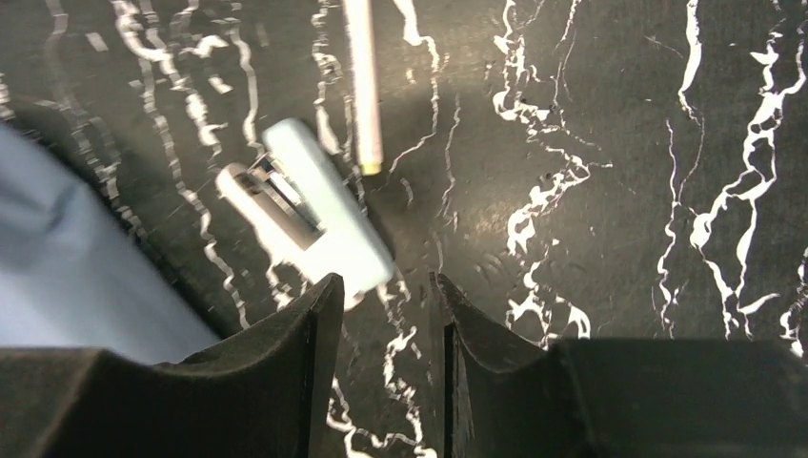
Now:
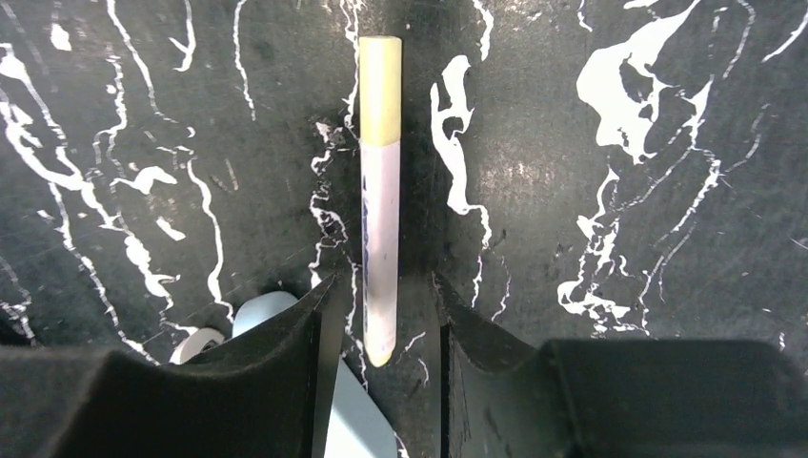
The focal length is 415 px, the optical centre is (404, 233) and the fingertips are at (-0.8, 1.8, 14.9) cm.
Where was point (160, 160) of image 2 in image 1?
[214, 29]
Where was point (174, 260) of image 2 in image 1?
[222, 109]
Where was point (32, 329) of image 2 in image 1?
[118, 189]
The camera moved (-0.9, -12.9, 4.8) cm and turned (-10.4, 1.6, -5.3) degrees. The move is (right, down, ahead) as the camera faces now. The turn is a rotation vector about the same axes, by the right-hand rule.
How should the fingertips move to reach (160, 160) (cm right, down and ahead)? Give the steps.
Same point in image 1: (214, 29)
Lens distortion: small
Without the rotation = (214, 29) rotated by (10.4, -1.6, 5.3) degrees = (202, -99)
Disparity in y = -99 - 160 = -259 px
Pixels from centre = -99 - 233 = -332 px
Depth = (focal length * move down - pixels from centre * move ahead) / disparity = (415 * (-12.9) - (-332) * 4.8) / (-259) = (-5353.5 - (-1593.6)) / (-259) = -3759.9 / (-259) = 14.5 cm
Right of the camera = (x - centre x) * depth / focal length = (160 - 404) * 14.5 / 415 = -8.5 cm
Down from the camera = (y - centre y) * depth / focal length = (160 - 233) * 14.5 / 415 = -2.6 cm
Offset = (right, down, depth) - fingertips = (-8.5, -2.6, 14.5) - (-0.8, 1.8, 14.9) = (-7.7, -4.4, -0.4) cm
Between the fingers? no
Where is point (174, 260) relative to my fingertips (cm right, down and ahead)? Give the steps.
Same point in image 1: (222, 109)
Lens distortion: small
Without the rotation = (222, 109) rotated by (10.4, -1.6, 5.3) degrees = (210, 0)
Disparity in y = 0 - 260 = -260 px
Pixels from centre = 0 - 233 = -233 px
Depth = (focal length * move down - pixels from centre * move ahead) / disparity = (415 * (-12.9) - (-233) * 4.8) / (-260) = (-5353.5 - (-1118.4)) / (-260) = -4235.1 / (-260) = 16.3 cm
Right of the camera = (x - centre x) * depth / focal length = (174 - 404) * 16.3 / 415 = -9.0 cm
Down from the camera = (y - centre y) * depth / focal length = (260 - 233) * 16.3 / 415 = 1.1 cm
Offset = (right, down, depth) - fingertips = (-9.0, 1.1, 16.3) - (-0.8, 1.8, 14.9) = (-8.2, -0.7, 1.4) cm
Between the fingers? no
